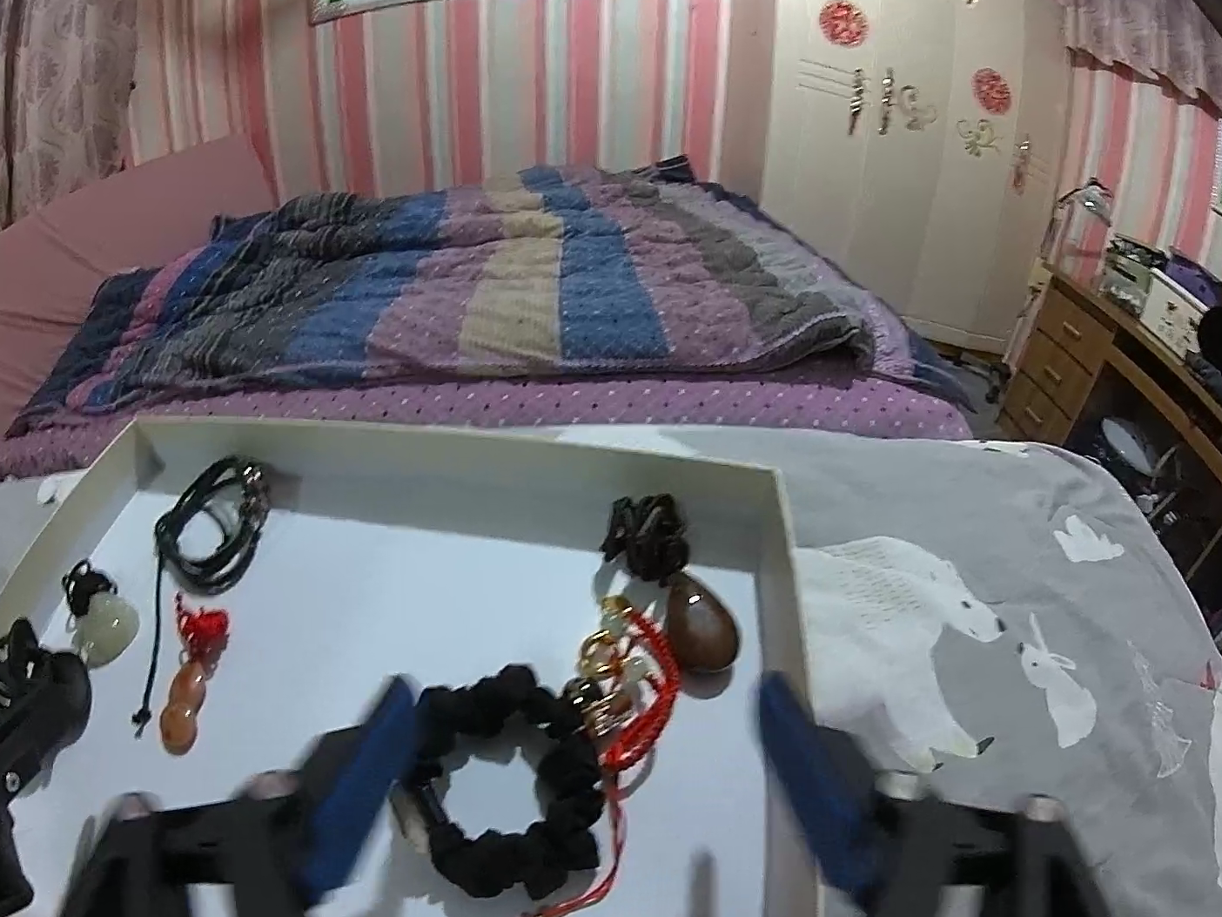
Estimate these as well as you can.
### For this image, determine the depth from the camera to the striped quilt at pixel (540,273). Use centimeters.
100.5 centimeters

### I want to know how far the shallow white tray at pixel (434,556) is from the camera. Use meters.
0.205 meters

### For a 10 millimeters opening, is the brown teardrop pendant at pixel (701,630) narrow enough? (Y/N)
N

